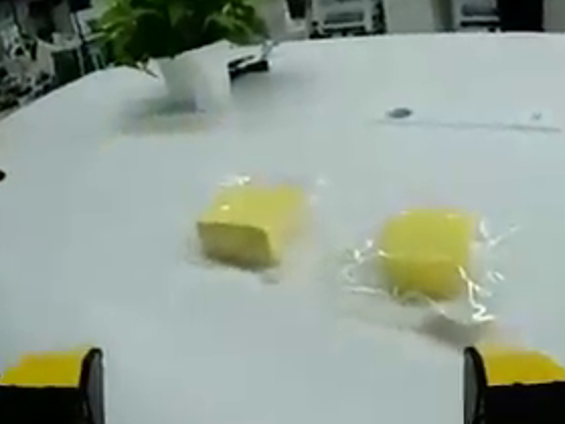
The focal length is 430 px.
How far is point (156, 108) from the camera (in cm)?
100.7
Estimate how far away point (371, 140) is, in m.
0.593
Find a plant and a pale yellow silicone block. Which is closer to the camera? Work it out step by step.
Plant: pixel (187, 9), depth: about 77.5 cm
Pale yellow silicone block: pixel (250, 222), depth: about 39.9 cm
Compare the depths: 39.9 < 77.5
Closer: pale yellow silicone block
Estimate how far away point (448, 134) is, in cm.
55.6
